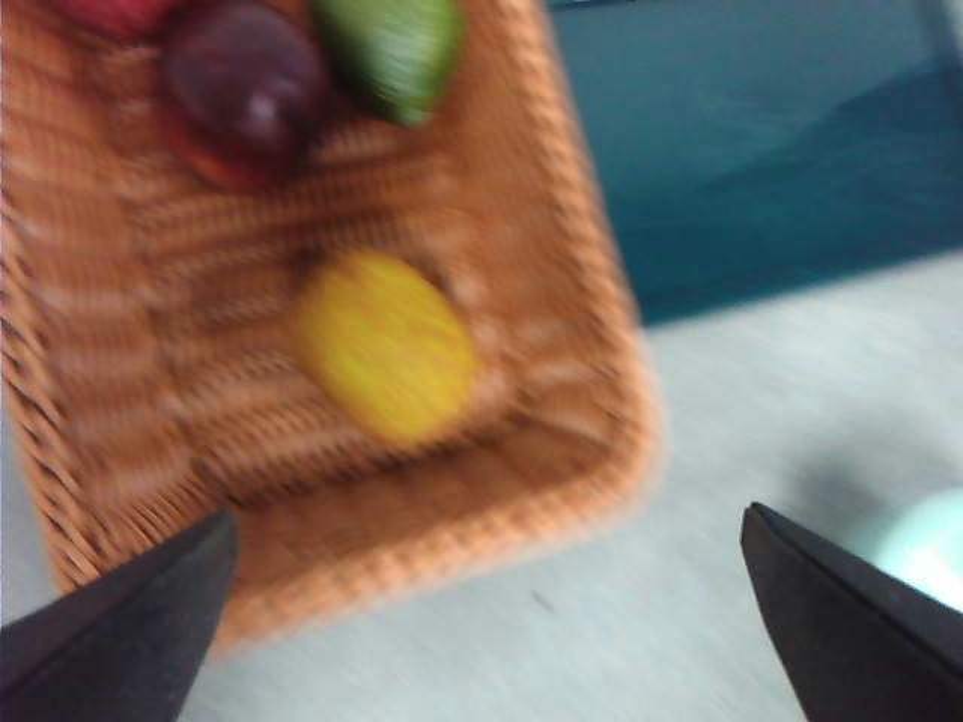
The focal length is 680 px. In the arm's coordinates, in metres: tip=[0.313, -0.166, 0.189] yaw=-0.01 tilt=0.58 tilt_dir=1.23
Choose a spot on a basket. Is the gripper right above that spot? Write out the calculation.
Basket: at (485, 519)
Where the gripper would land: (427, 511)
Offset right in the image: about 0.018 m
Offset up in the image: about -0.003 m
Image right, in the arm's axes = (cos(yaw), sin(yaw)) = (cos(-0.01), sin(-0.01)) = (1.000, -0.010)
Image up, in the arm's axes = (-sin(yaw), cos(yaw)) = (0.010, 1.000)
Move = offset right * image right + offset up * image up = 0.018 * (1.000, -0.010) + (-0.003) * (0.010, 1.000) = (0.018, -0.003) m
New position = tip + move = (0.313, -0.166) + (0.018, -0.003) = (0.331, -0.169) m
Length of the move = sqrt(0.018^2 + (-0.003)^2) = 0.018 m
Lined up (within 0.02 m)? 0.018 < 0.02, so yes
